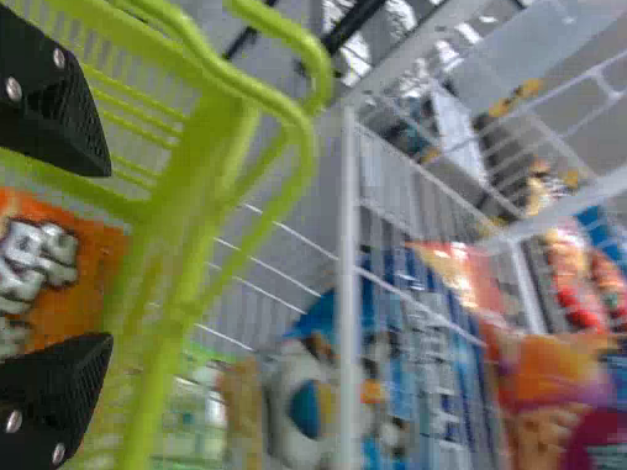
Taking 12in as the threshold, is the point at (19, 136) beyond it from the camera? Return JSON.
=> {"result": false}
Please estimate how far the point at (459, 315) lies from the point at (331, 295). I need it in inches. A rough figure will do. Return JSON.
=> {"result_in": 5}
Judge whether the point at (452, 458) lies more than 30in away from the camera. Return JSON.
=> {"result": false}
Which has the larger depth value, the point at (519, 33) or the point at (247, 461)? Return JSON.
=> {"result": "point at (519, 33)"}
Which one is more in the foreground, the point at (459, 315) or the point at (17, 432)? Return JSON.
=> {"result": "point at (17, 432)"}
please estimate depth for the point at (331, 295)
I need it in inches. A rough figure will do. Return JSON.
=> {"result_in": 20}
